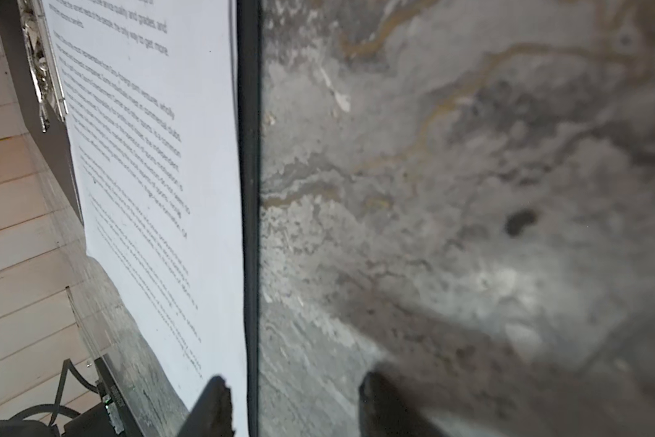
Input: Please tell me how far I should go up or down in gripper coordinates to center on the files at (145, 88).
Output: up by 44mm
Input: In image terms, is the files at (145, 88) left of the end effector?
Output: yes
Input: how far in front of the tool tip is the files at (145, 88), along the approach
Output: about 80mm
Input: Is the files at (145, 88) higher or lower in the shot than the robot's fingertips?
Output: higher
